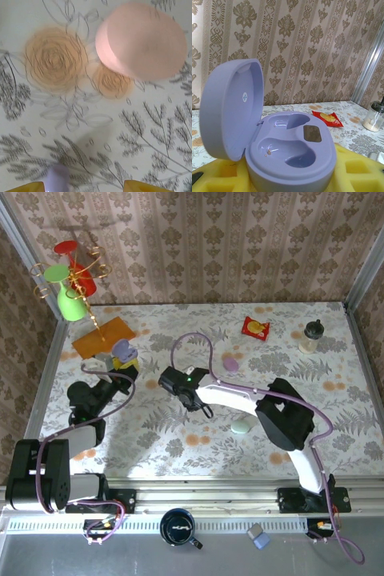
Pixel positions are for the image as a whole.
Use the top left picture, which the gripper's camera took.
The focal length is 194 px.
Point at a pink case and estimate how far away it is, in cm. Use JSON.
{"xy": [139, 41], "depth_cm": 11.2}
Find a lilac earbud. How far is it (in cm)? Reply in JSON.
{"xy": [57, 183], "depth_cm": 12.7}
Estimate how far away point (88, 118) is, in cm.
13.3
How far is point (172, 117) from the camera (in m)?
0.155
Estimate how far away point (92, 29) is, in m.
0.130
